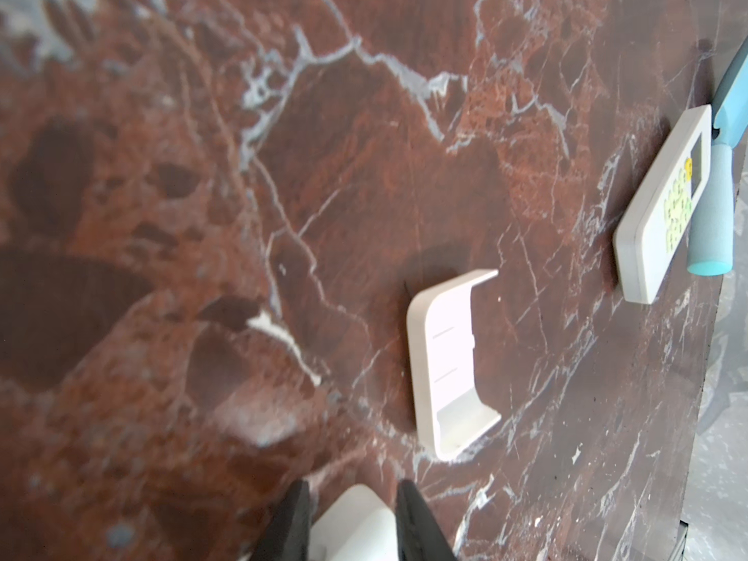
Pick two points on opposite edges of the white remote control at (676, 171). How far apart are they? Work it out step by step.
Real size ≈ 13.2 cm
Opposite edges: (623, 292), (706, 104)
Size in pixels = √((706 − 623)² + (292 − 104)²) = 206 px
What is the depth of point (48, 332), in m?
0.061
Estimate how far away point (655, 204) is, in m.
0.192
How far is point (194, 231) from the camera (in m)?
0.072
